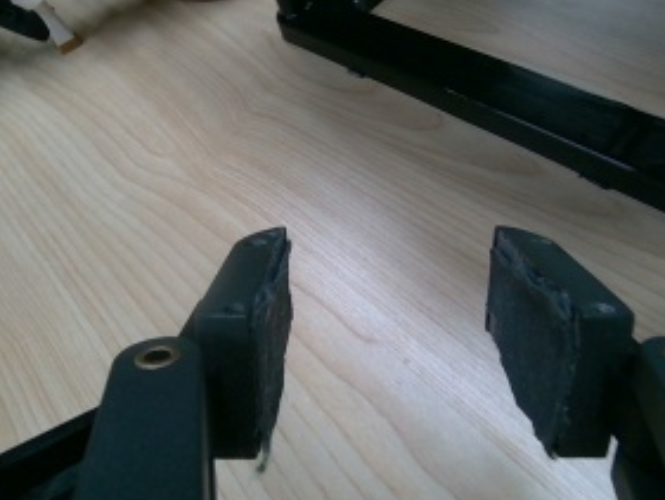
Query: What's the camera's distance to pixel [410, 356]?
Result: 17.5 cm
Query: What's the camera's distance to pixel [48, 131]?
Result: 31.3 cm
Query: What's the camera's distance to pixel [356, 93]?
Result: 25.3 cm
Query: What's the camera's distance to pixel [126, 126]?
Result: 29.3 cm
